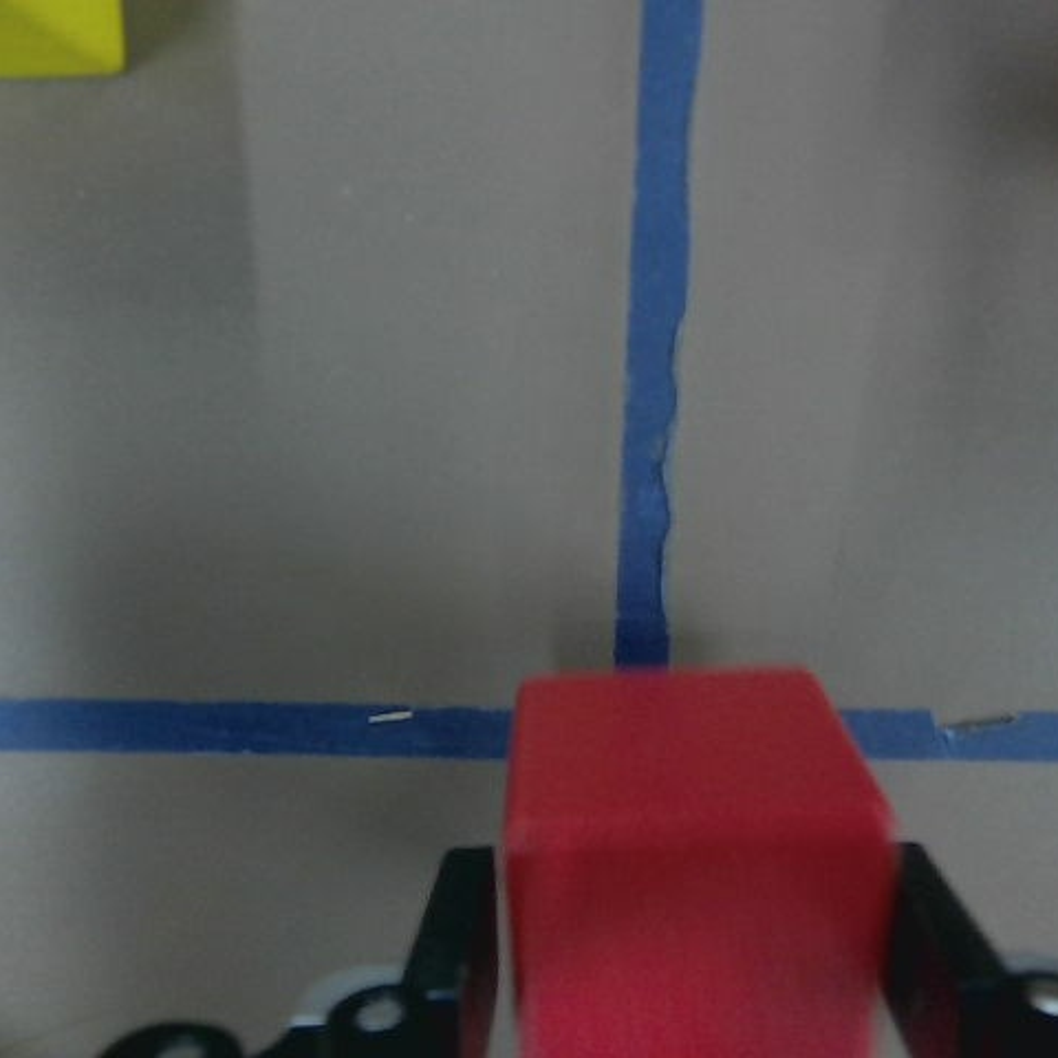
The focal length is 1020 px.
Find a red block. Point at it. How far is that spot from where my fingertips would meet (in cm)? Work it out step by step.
Where the fingertips would meet: at (680, 898), depth ≈ 16.0 cm
Red block: at (699, 843), depth ≈ 12.6 cm
Ahead = object depth − fingertip depth = 12.6 − 16.0 = -3.4 cm
Right of the fingertips ≈ 0.0 cm
Down from the fingertips ≈ -1.9 cm
Straight-line distance = √(ahead² + right² + down²) = √((-3.4)² + 0.0² + (-1.9)²) = 3.9 cm
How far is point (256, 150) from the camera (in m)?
0.165
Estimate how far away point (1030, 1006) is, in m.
0.114
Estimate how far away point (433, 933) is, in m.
0.127
